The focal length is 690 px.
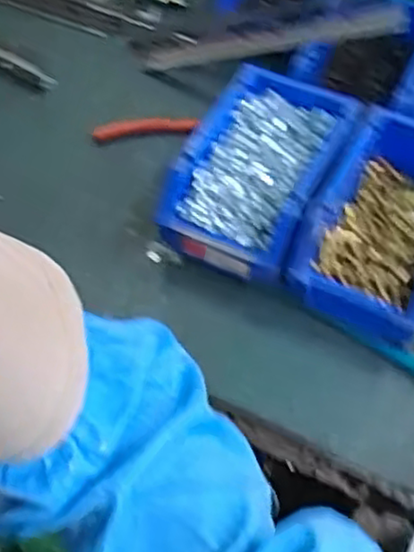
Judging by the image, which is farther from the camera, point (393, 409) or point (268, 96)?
point (268, 96)

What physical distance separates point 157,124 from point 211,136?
0.316ft

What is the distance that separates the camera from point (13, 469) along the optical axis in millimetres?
301

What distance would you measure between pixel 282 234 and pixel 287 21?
250 millimetres

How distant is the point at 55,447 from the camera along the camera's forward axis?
297 millimetres

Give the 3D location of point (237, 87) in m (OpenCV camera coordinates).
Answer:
(0.026, -0.157, 0.578)

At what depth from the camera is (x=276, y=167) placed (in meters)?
0.544

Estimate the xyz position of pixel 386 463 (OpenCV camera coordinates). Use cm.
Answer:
(11.7, 12.2, 44.1)

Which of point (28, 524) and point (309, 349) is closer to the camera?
point (28, 524)

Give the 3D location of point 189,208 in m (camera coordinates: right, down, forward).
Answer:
(-0.013, -0.051, 0.523)

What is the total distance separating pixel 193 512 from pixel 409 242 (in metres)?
0.315

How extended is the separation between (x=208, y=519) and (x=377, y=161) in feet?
1.220

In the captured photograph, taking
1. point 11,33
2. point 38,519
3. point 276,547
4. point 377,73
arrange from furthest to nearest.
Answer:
1. point 11,33
2. point 377,73
3. point 38,519
4. point 276,547

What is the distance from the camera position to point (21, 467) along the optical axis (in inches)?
11.82

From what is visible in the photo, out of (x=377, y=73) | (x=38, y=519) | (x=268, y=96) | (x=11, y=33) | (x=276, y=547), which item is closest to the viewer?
(x=276, y=547)

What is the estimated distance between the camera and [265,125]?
1.856ft

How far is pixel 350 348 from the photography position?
1.631 feet

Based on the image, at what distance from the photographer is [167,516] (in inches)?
11.09

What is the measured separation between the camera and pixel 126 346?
0.321 meters

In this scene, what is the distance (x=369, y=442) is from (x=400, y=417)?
29mm

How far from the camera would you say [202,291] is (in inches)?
20.94

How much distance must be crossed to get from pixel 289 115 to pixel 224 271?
0.485ft

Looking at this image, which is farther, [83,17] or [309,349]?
[83,17]
